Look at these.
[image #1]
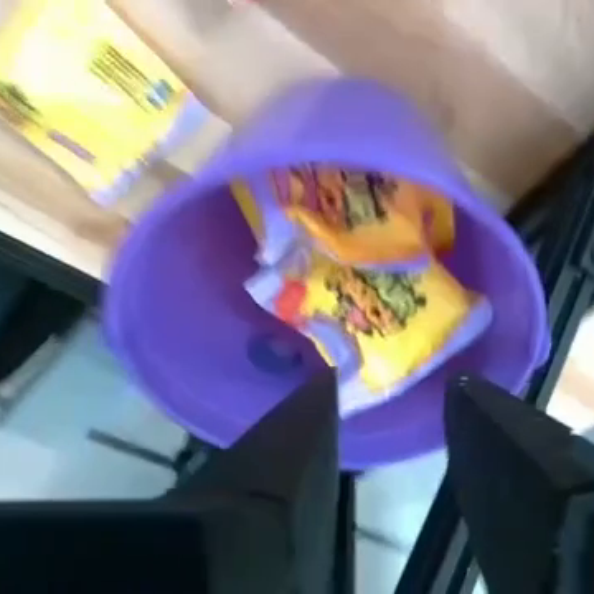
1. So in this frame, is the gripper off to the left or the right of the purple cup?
right
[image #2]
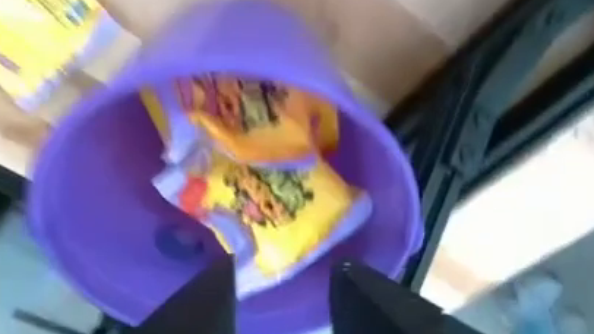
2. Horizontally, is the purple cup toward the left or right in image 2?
left
